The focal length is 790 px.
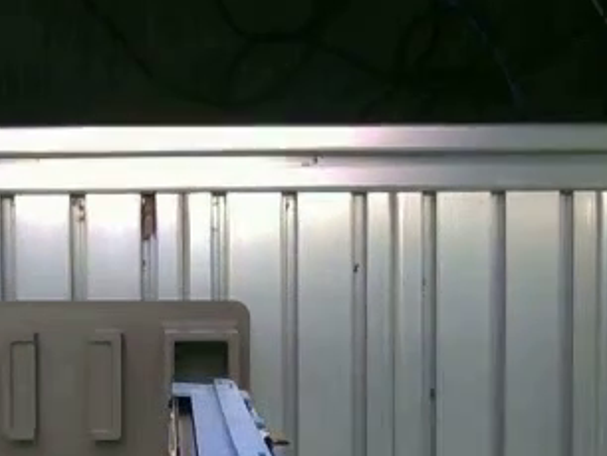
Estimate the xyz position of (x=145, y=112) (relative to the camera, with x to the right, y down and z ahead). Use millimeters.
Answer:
(-257, -189, 1273)

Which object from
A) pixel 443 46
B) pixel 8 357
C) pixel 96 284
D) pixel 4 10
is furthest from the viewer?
pixel 443 46

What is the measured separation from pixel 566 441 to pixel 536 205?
5.40 inches

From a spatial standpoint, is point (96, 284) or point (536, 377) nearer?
point (96, 284)

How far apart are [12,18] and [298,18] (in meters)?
0.464

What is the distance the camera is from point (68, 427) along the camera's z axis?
1.372 ft

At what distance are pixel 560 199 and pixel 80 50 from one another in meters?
0.970

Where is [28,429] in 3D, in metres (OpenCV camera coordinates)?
(-0.149, 0.110, 0.408)

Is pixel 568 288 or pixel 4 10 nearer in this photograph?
pixel 568 288

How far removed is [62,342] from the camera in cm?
42.0

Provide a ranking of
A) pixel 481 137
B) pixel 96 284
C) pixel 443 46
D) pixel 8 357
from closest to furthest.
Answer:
pixel 8 357
pixel 96 284
pixel 481 137
pixel 443 46

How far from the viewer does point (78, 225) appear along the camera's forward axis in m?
0.437

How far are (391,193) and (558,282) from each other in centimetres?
10.9

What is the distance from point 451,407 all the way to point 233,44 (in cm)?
94.7

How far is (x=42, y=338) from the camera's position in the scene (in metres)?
0.418

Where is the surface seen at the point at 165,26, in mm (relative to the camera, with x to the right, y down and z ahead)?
(-225, -326, 1281)

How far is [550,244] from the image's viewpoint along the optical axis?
476 mm

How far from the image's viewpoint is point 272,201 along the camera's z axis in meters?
0.452

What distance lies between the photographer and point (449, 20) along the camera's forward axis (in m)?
1.354

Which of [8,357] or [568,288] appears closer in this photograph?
[8,357]

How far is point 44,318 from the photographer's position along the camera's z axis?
1.376 feet

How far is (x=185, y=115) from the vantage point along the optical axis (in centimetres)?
128.3
